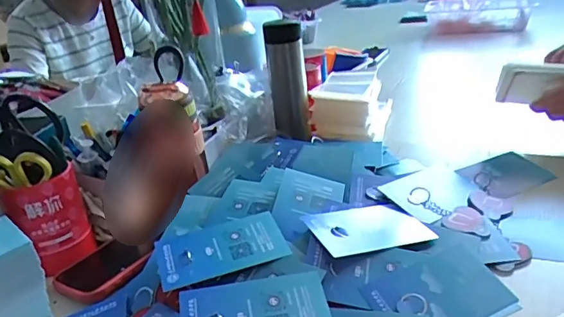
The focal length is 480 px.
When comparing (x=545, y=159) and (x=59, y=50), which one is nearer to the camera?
(x=545, y=159)

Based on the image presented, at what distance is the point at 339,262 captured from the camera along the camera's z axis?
0.495 metres

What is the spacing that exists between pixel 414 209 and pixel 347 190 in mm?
88

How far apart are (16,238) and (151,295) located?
144 millimetres

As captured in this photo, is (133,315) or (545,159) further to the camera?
(545,159)

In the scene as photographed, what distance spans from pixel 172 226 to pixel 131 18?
56.53 inches

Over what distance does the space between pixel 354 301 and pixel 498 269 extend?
174 mm

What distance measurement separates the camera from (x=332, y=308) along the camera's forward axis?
0.455 m

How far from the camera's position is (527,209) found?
24.68 inches

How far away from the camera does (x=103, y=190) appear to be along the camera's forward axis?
681mm

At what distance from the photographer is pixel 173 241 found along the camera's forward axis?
54.1cm

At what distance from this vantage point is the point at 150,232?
0.701m

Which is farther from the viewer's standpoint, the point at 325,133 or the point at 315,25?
the point at 315,25

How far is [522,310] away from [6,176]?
0.580 meters

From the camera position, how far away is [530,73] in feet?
2.590

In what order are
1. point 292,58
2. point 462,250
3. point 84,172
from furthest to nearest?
point 292,58 > point 84,172 > point 462,250

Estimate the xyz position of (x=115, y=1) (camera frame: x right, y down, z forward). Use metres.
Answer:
(-0.606, -0.573, 1.764)

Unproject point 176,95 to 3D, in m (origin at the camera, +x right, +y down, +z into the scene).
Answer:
(-0.143, -0.085, 0.659)

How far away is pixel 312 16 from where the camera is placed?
2601mm

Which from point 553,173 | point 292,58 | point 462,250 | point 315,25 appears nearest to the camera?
point 462,250

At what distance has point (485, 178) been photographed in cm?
69.9

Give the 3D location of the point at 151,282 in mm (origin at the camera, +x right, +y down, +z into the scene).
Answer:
(-138, 132, 512)

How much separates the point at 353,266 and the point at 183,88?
0.325 m
